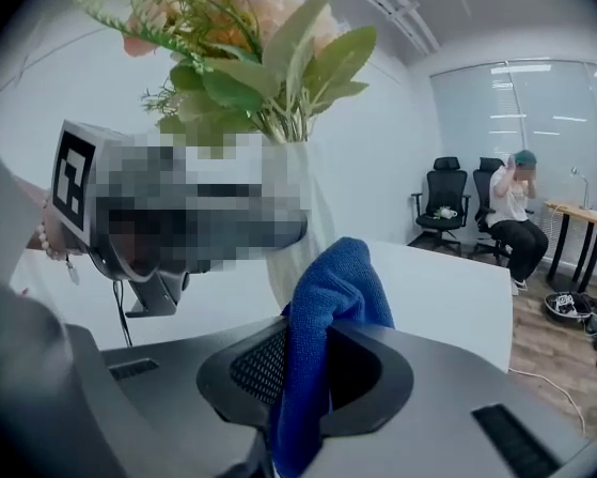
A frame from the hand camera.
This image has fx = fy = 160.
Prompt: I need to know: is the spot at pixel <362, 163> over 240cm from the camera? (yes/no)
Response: No

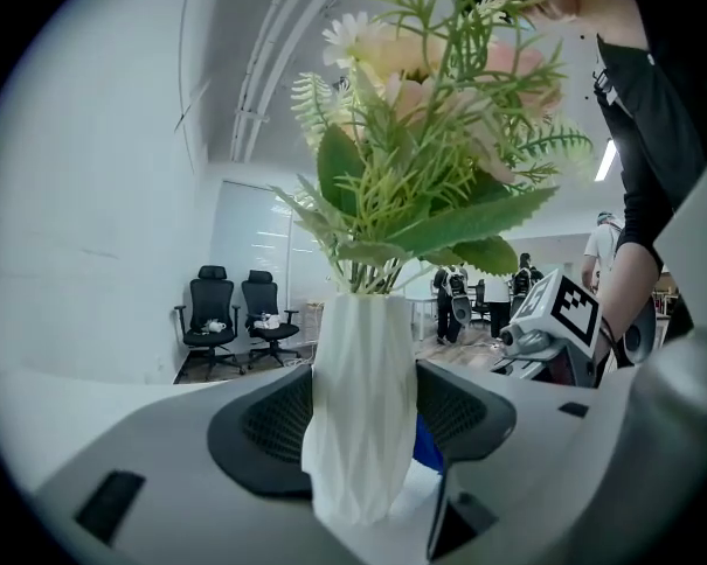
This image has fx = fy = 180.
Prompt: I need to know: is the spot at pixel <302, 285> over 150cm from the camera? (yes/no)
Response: Yes

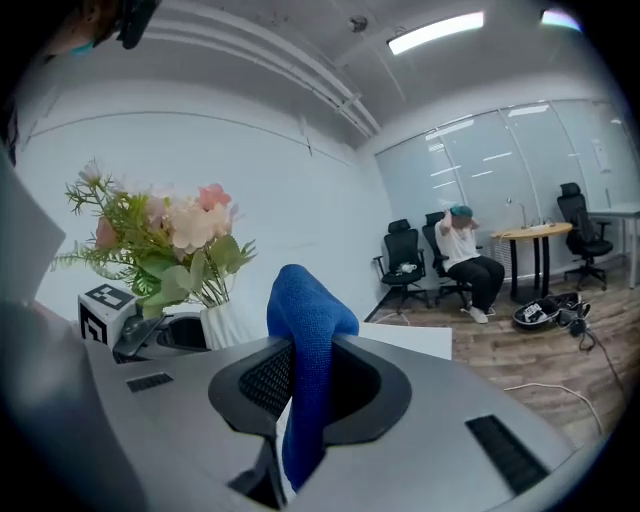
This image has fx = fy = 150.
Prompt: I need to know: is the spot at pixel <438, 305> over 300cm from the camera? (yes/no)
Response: No

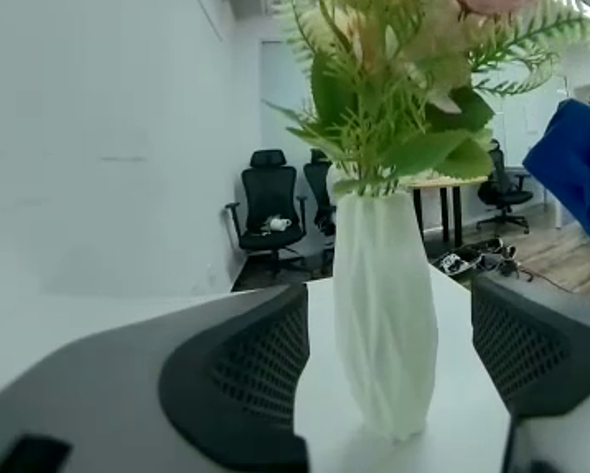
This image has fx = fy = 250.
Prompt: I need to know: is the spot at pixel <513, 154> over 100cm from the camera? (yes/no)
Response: Yes

